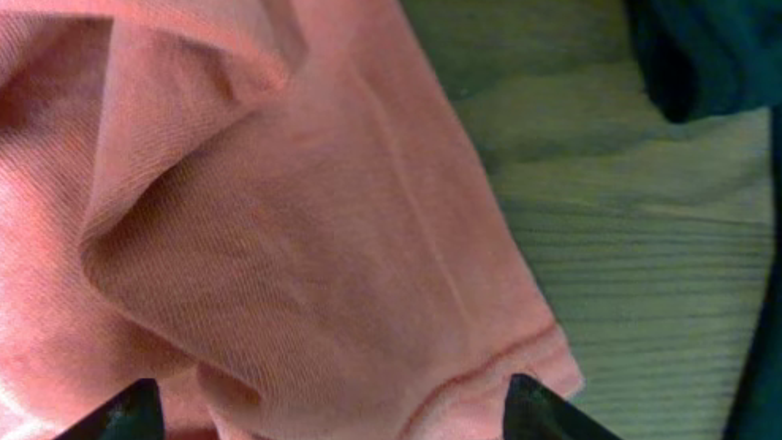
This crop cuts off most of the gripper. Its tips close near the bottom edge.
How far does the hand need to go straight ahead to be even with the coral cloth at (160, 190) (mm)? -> 29 millimeters
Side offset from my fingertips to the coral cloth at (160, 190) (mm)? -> Left: 35 millimeters
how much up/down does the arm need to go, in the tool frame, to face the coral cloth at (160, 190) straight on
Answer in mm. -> Up: 34 millimeters
